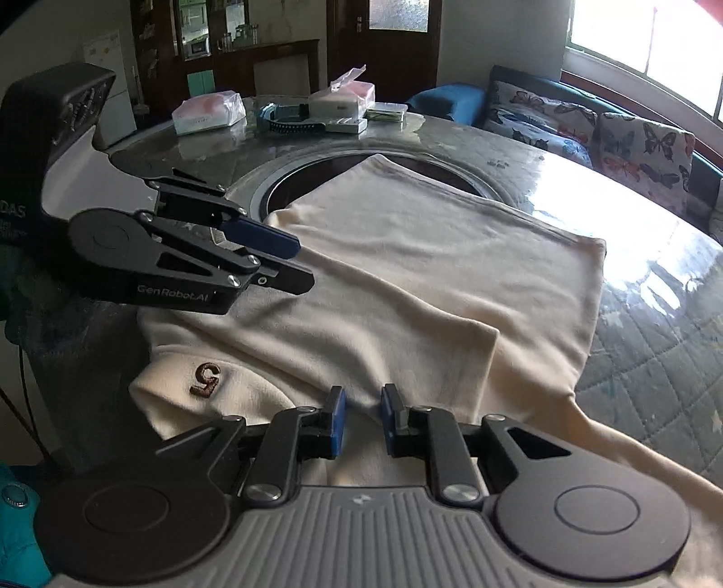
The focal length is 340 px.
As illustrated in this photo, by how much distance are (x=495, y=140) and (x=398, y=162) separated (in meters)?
0.225

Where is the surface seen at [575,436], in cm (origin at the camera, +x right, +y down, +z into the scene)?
(11.5, 6.6, 14.5)

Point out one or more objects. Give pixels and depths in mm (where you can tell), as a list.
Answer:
- cream garment [429,281]: 239 mm
- round table [655,308]

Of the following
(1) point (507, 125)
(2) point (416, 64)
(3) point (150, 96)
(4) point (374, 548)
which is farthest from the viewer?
(3) point (150, 96)

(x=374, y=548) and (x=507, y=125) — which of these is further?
(x=507, y=125)

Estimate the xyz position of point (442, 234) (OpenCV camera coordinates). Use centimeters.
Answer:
(7.1, -6.9, 28.5)

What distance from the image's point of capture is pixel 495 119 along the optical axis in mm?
1412

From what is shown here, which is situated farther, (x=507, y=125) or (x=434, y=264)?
(x=507, y=125)

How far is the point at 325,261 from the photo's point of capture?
0.240 m

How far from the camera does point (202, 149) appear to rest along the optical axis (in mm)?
448

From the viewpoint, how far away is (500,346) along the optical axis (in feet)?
0.634

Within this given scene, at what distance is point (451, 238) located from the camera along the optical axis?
280mm

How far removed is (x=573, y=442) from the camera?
0.145 meters

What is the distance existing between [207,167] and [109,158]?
0.921ft

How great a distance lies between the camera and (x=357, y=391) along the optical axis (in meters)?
0.170

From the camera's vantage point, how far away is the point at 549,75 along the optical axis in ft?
4.486

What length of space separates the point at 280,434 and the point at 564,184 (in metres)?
0.483

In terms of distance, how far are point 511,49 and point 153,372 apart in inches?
87.86
